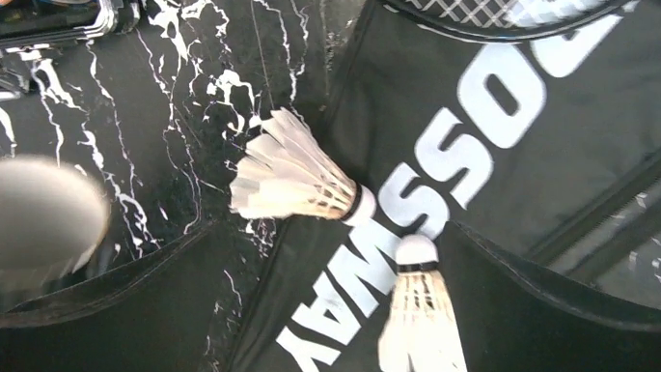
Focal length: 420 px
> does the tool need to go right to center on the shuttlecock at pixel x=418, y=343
yes
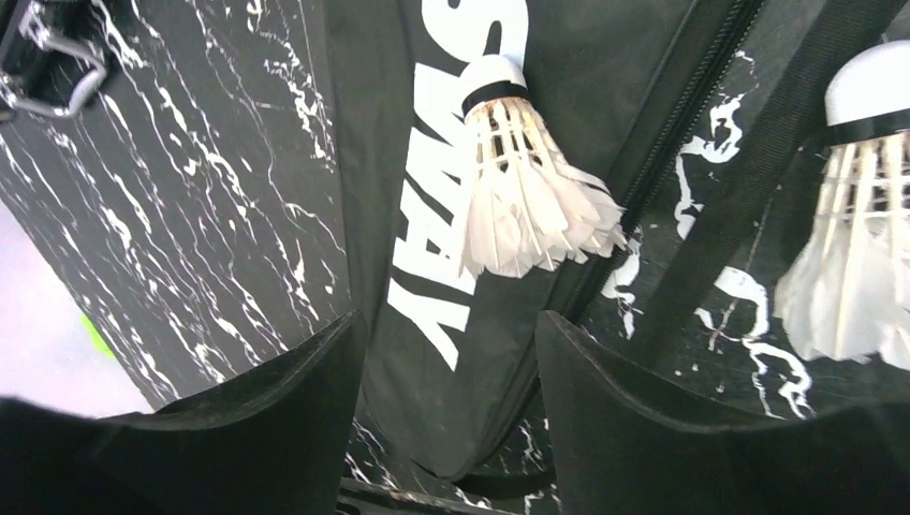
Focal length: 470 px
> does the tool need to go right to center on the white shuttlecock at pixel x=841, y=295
yes
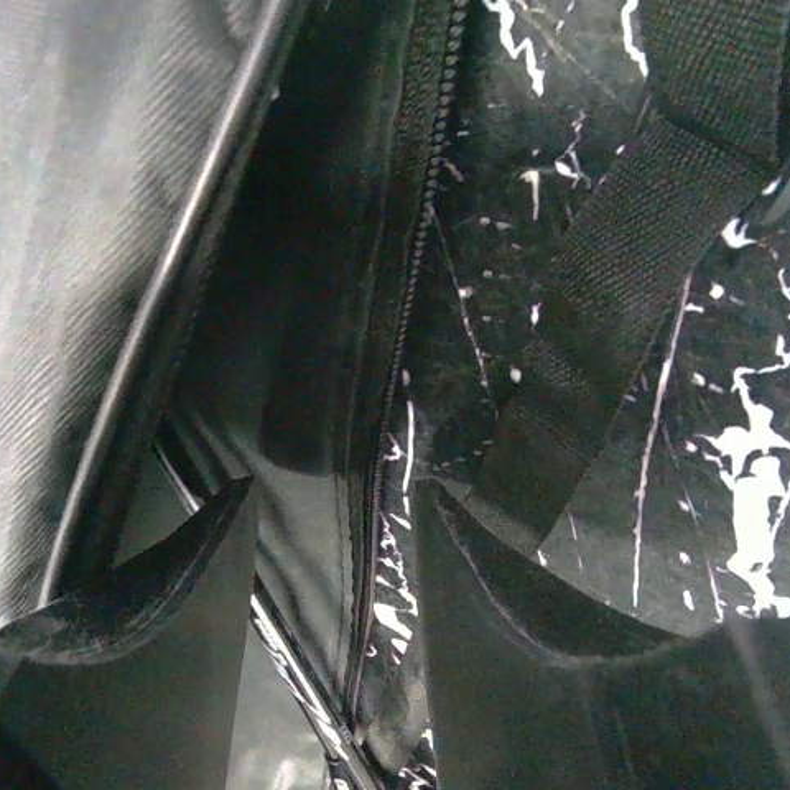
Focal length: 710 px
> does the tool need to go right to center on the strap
yes
